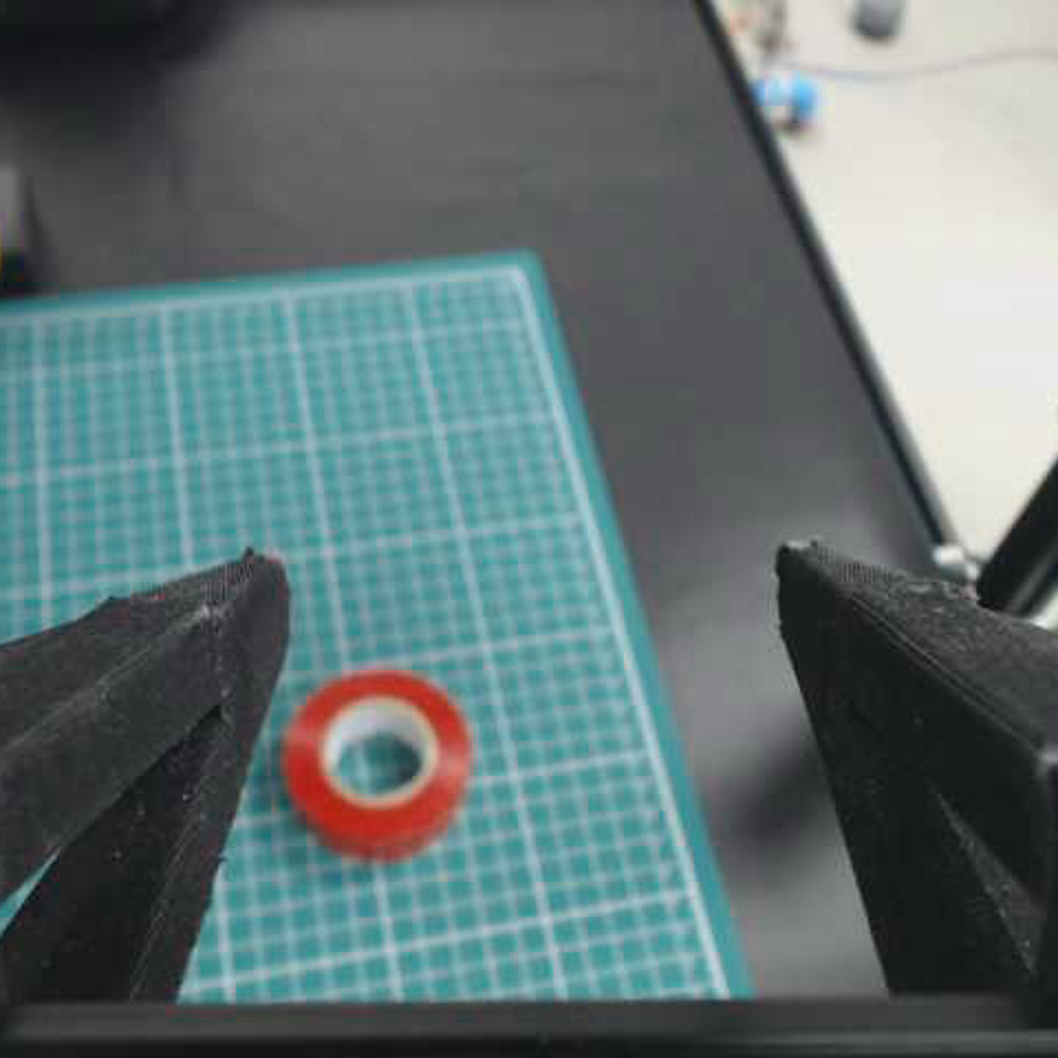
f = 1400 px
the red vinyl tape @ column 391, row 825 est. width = 6 cm.
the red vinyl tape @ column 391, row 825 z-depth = 45 cm.
